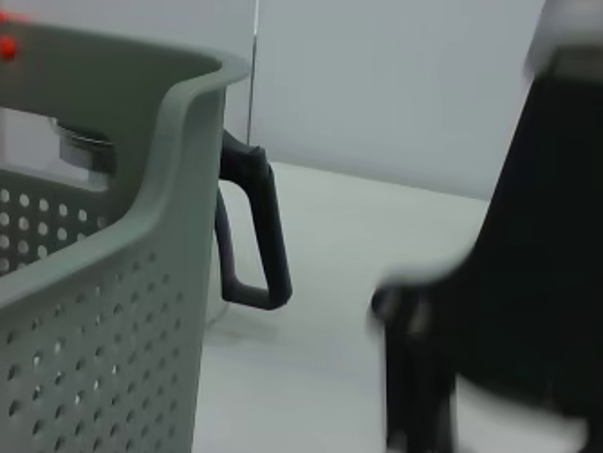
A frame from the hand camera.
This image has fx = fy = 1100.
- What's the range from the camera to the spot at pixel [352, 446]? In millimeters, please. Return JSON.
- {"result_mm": 509}
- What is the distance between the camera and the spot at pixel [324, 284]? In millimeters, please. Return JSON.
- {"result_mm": 695}
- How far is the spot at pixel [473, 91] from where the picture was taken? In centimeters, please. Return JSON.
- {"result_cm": 89.2}
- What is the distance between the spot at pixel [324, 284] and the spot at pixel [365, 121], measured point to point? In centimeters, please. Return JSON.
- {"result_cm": 27.0}
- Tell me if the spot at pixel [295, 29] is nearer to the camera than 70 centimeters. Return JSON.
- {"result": false}
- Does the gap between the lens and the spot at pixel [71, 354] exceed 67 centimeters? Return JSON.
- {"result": false}
